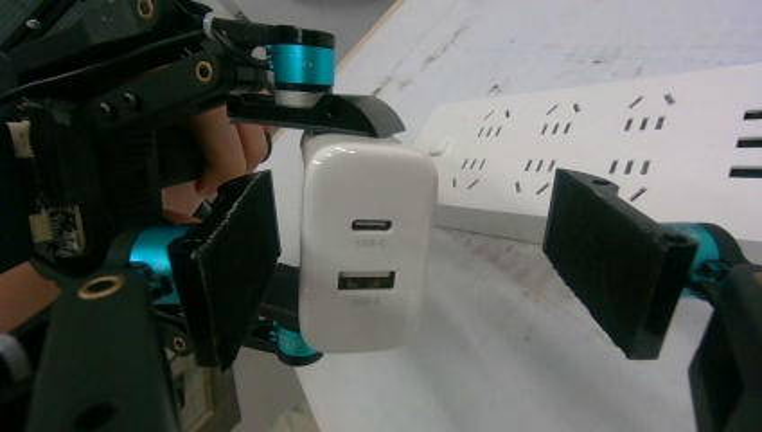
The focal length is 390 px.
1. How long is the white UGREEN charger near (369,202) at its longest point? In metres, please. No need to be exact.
0.04m
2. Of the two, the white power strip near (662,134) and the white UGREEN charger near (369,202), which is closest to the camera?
the white UGREEN charger
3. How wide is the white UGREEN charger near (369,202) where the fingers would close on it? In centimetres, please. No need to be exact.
2cm
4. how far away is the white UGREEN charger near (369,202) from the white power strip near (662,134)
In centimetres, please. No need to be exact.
17cm
